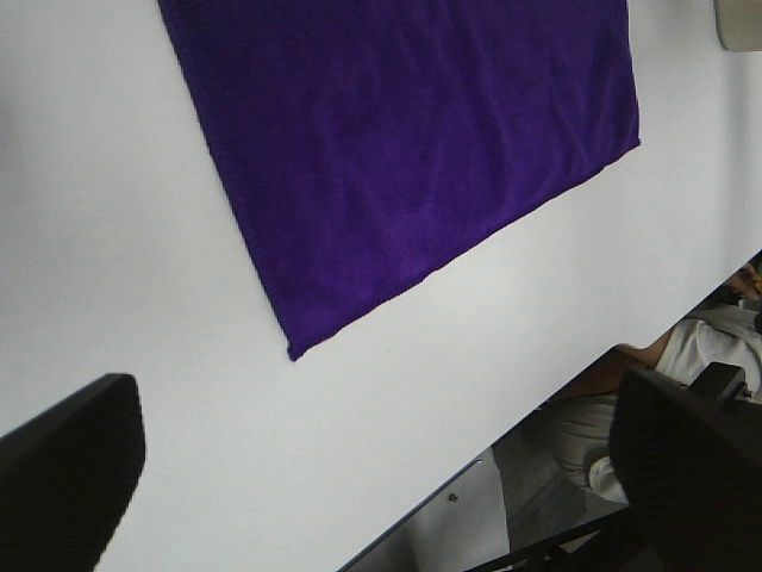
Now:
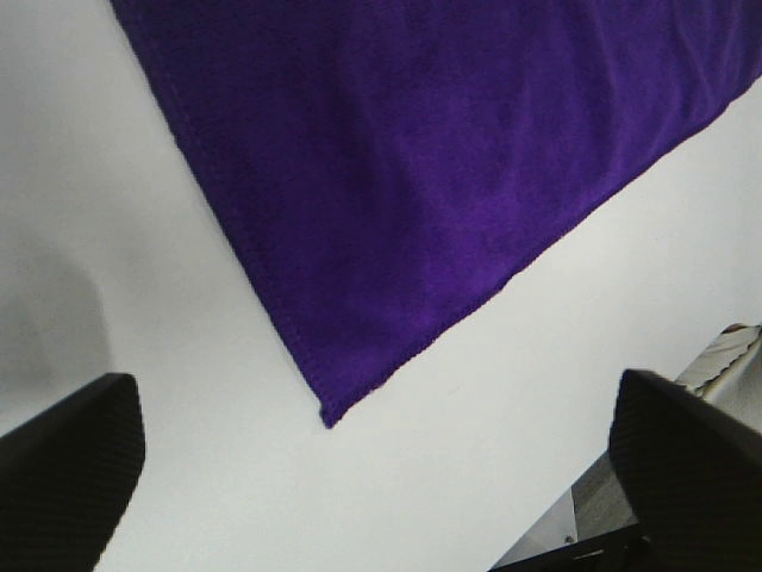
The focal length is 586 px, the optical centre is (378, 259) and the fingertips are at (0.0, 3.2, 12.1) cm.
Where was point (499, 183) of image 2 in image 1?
[420, 204]
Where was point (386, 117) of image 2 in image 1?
[342, 150]
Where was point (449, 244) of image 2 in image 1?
[384, 242]
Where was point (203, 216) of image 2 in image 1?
[220, 200]
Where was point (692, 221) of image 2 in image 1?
[577, 252]
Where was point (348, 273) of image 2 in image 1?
[312, 251]
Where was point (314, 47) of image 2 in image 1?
[297, 101]
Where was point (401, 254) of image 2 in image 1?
[349, 243]
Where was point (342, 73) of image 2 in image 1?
[314, 119]
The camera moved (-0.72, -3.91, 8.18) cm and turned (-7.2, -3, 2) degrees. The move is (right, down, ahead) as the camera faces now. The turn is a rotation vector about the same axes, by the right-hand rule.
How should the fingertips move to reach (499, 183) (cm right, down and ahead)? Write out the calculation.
Same point in image 1: (420, 204)
Lens distortion: small
With the camera's turn undone = (420, 204) rotated by (7.2, 3, -2) degrees = (449, 126)
Shift in y = 126 - 183 = -57 px
Pixels from centre = 126 - 259 = -133 px
Depth = (focal length · move down - pixels from centre · move ahead) / shift = (586 · (-3.91) - (-133) · 8.18) / (-57) = (-2291.26 - (-1087.94)) / (-57) = -1203.32 / (-57) = 21.1 cm
Right of the camera = (x - centre x) · depth / focal length = (499 - 378) · 21.1 / 586 = 4.4 cm
Down from the camera = (y - centre y) · depth / focal length = (183 - 259) · 21.1 / 586 = -2.7 cm
From the fingertips = (right, down, depth) - fingertips = (4.4, -2.7, 21.1) - (0.0, 3.2, 12.1) = (4.4, -5.9, 9.0) cm
Between the fingers? no
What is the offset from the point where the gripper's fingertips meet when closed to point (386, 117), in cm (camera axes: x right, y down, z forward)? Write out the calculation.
Same point in image 1: (342, 150)
Lens distortion: small
With the camera's turn undone = (342, 150) rotated by (7.2, 3, -2) degrees = (367, 73)
Shift in y = 73 - 117 = -44 px
Pixels from centre = 73 - 259 = -186 px
Depth = (focal length · move down - pixels from centre · move ahead) / shift = (586 · (-3.91) - (-186) · 8.18) / (-44) = (-2291.26 - (-1521.48)) / (-44) = -769.78 / (-44) = 17.5 cm
Right of the camera = (x - centre x) · depth / focal length = (386 - 378) · 17.5 / 586 = 0.2 cm
Down from the camera = (y - centre y) · depth / focal length = (117 - 259) · 17.5 / 586 = -4.2 cm
From the fingertips = (right, down, depth) - fingertips = (0.2, -4.2, 17.5) - (0.0, 3.2, 12.1) = (0.2, -7.4, 5.4) cm
Between the fingers? no
